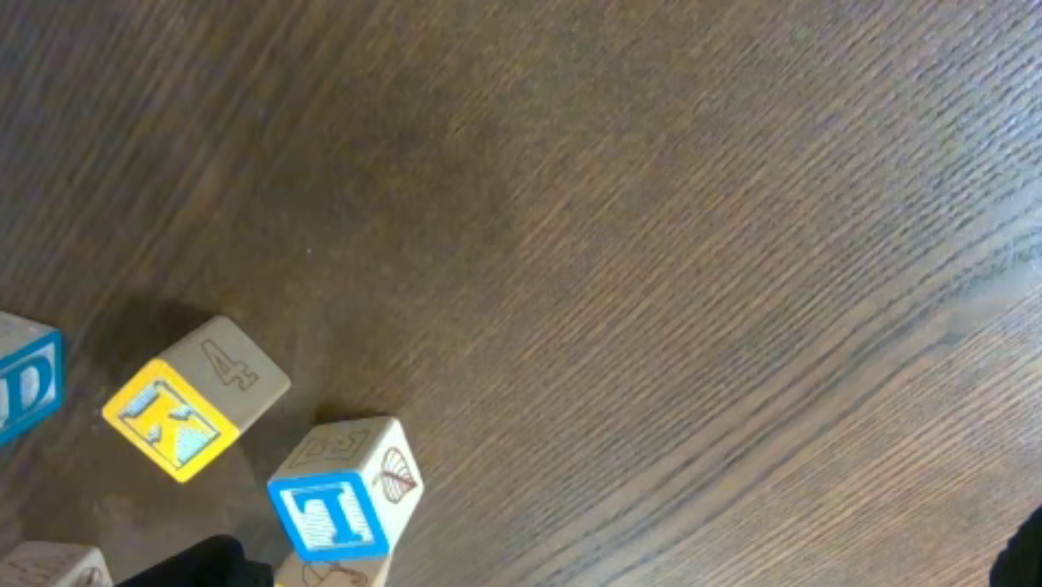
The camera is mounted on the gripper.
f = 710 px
How far should the blue-lettered cube at pixel (349, 485) move left/right, up/down and forward/back, in the camera's frame, to reach where the wooden cube at pixel (202, 390) is?
A. left by 1.5 inches; up by 1.1 inches; back by 0.2 inches
B. right by 1.5 inches; down by 1.1 inches; back by 0.2 inches
C. right by 1.5 inches; up by 1.1 inches; back by 0.2 inches
D. left by 1.5 inches; down by 1.1 inches; back by 0.2 inches
Answer:
A
Is the blue-lettered cube at pixel (349, 485) skinnier than 1 inch?
A. Yes
B. No
Answer:
B
